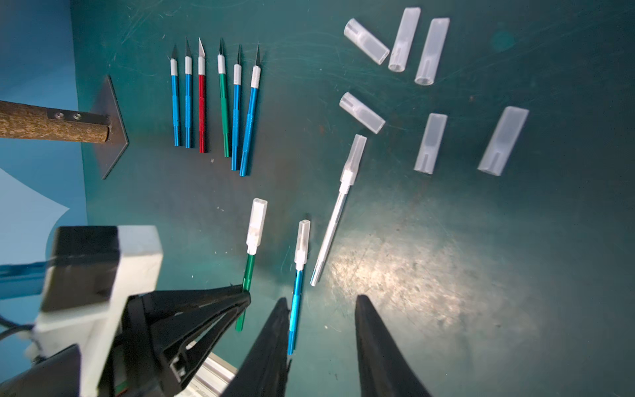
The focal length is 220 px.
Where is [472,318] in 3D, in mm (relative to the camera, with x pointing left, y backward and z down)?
(-113, -163, 90)

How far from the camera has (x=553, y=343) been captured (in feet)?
0.467

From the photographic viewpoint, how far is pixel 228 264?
0.955 feet

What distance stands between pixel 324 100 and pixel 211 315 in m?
0.202

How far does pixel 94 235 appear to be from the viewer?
119 mm

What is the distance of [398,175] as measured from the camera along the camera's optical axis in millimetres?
181

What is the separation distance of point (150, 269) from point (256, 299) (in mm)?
163

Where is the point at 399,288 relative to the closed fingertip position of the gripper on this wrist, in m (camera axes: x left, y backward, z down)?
(-0.068, -0.091, 0.029)

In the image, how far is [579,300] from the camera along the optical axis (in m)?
0.135

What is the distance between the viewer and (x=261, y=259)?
26.1 centimetres

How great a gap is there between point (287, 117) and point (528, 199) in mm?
202

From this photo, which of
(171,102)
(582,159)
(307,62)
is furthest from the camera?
(171,102)

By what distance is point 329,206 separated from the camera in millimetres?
214

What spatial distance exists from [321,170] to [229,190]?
0.440ft

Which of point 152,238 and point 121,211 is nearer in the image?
point 152,238

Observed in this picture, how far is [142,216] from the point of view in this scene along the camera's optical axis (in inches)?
15.69

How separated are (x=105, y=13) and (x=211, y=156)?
39.4 centimetres

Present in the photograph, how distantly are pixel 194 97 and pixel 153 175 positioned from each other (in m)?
0.155

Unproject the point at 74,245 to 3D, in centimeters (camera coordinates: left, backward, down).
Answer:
(12.2, -11.2, 2.8)

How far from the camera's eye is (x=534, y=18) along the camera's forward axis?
5.37 inches

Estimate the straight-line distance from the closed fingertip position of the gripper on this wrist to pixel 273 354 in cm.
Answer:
3.2

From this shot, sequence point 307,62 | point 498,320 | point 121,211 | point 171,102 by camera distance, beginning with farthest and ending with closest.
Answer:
point 121,211, point 171,102, point 307,62, point 498,320

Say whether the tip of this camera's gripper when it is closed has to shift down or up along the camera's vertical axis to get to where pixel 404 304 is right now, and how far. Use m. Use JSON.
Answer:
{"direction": "down", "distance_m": 0.041}

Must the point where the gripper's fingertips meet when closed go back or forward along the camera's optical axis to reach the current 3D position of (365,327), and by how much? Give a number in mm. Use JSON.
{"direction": "back", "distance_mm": 18}

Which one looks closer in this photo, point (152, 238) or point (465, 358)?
point (152, 238)

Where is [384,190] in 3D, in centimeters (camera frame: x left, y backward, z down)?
(-5.6, -18.7, 0.3)

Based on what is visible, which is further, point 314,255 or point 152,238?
point 314,255
